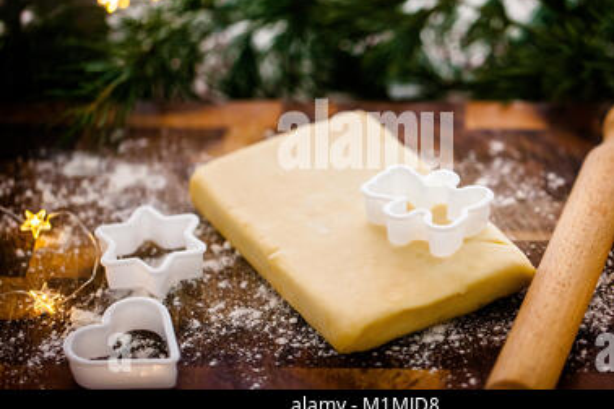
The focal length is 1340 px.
Looking through the camera, the wooden rolling pin is about 0.720 m away.
